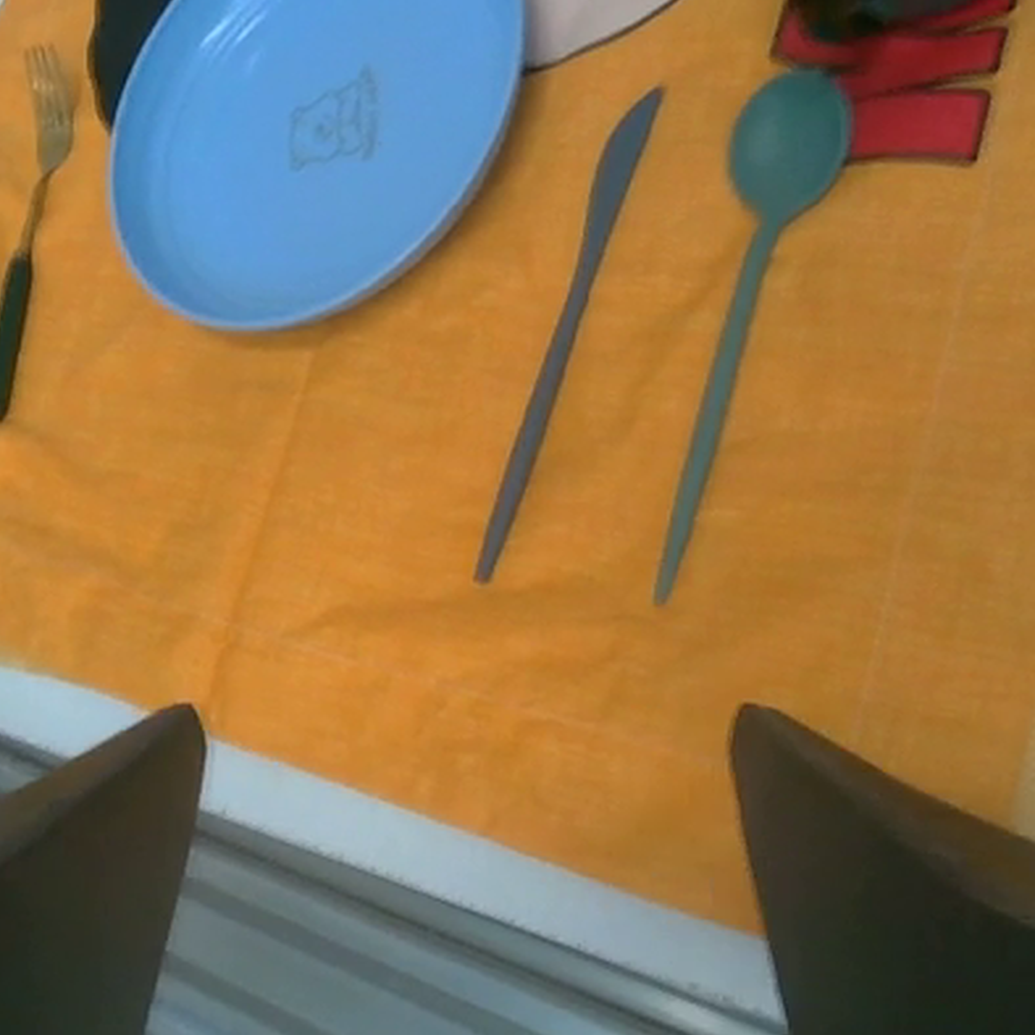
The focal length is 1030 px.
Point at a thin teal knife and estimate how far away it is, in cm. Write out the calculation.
Location: (616, 164)
Edge pixels: (475, 575), (641, 99)
Size in pixels = √((641 - 475)² + (575 - 99)²) = 504 px
Physical size ≈ 18.3 cm
Distance from the camera = focal length × physical size / size in pixels = 1030 × 18.3 / 504 = 37.4 cm
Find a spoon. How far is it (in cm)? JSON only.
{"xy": [792, 135], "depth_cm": 32.8}
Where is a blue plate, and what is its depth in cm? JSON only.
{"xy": [319, 98], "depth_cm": 44.0}
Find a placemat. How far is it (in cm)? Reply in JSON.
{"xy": [232, 524], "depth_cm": 41.8}
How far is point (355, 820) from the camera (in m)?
0.37
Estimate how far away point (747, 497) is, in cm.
32.7
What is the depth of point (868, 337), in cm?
32.0
